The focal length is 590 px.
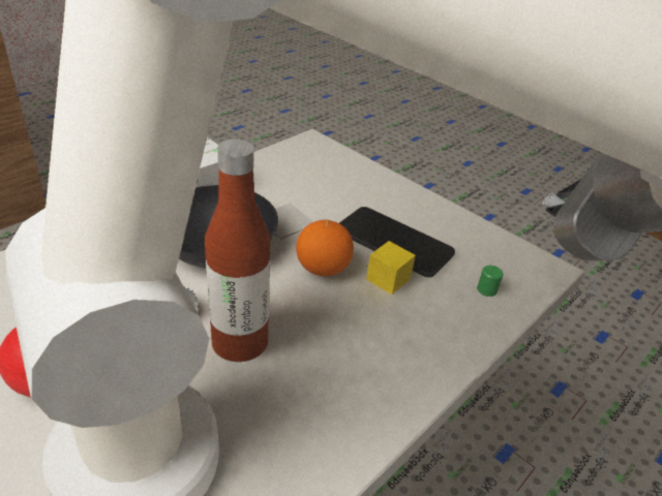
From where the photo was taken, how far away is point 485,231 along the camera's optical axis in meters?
0.821

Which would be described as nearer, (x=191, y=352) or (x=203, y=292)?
(x=191, y=352)

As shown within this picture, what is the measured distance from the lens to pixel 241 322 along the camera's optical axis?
567 mm

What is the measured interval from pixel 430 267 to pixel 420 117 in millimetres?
2103

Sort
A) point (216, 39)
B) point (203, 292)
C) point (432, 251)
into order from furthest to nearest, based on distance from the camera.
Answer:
point (432, 251)
point (203, 292)
point (216, 39)

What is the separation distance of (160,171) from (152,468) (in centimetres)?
26.3

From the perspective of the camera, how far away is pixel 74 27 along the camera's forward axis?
27.7cm

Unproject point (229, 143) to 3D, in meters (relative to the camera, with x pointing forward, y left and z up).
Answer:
(0.489, 0.085, 0.087)

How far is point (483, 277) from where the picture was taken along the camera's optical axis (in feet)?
2.302

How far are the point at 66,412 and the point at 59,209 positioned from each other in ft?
0.410

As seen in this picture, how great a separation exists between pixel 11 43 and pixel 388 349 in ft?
8.385

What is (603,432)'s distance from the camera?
141.2 cm

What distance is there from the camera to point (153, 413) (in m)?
0.424

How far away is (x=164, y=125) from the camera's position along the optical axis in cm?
29.6

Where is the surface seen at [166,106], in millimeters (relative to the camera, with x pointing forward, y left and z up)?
(291, 82, 70)

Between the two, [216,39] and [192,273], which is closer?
[216,39]

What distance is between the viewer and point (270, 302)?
0.675m

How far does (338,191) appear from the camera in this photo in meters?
0.872

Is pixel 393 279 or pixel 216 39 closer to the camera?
pixel 216 39

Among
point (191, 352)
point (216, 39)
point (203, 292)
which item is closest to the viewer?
point (216, 39)

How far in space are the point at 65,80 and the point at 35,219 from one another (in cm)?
13.4

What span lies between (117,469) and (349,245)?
1.156 feet

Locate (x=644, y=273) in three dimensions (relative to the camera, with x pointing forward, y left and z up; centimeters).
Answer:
(192.2, -102.8, -8.3)
